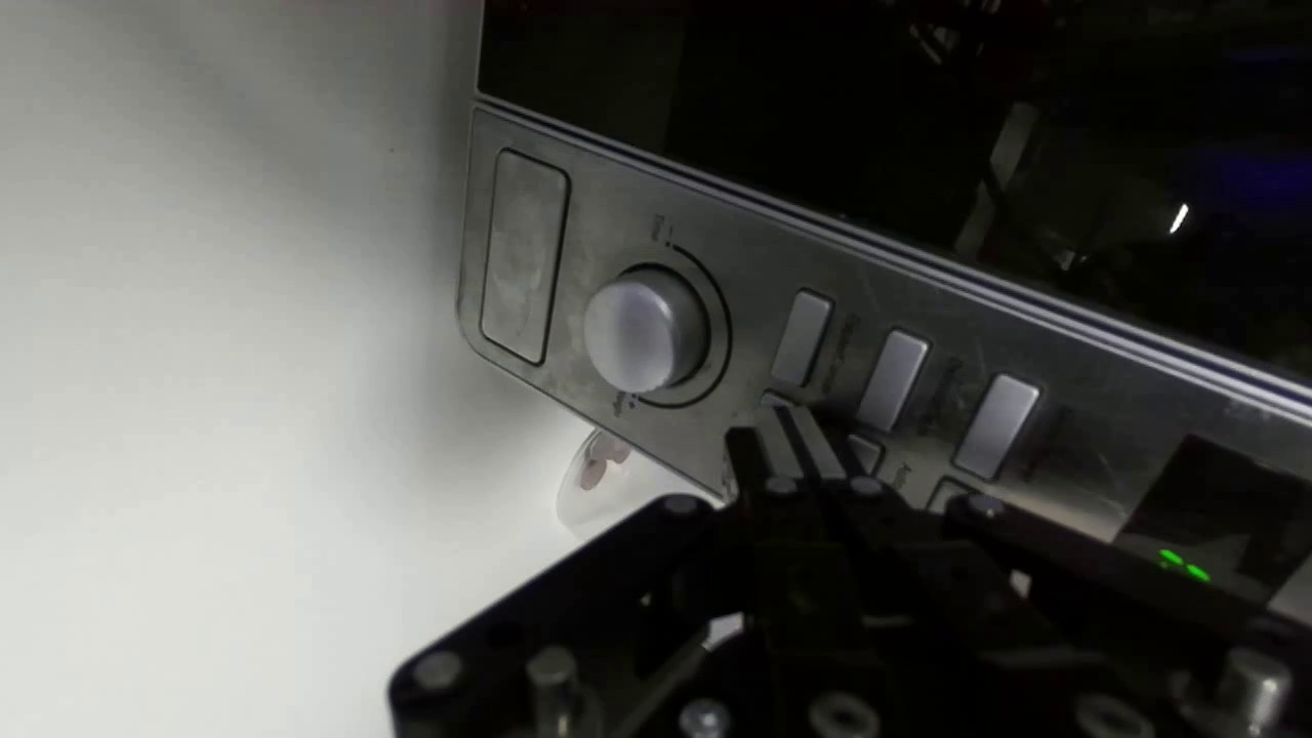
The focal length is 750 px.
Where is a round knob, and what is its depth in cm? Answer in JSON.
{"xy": [642, 333], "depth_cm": 17.2}
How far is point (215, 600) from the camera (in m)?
0.217
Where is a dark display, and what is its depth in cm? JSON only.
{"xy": [1211, 502], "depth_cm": 12.5}
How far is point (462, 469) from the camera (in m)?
0.290
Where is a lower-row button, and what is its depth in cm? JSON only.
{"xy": [777, 398], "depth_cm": 16.7}
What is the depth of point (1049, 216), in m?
0.128
